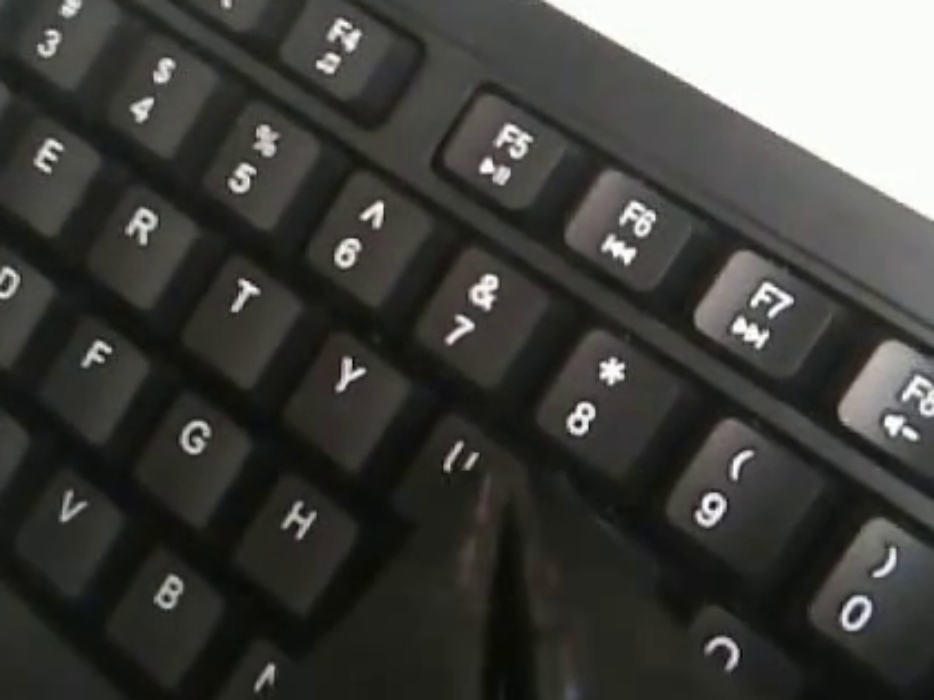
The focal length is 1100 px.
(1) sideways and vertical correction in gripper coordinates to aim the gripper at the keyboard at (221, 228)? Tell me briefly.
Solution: Move the gripper 1.5in left and 1.1in up.
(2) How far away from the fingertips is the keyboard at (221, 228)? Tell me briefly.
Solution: Distance from the fingertips to the keyboard at (221, 228): 2.7in.
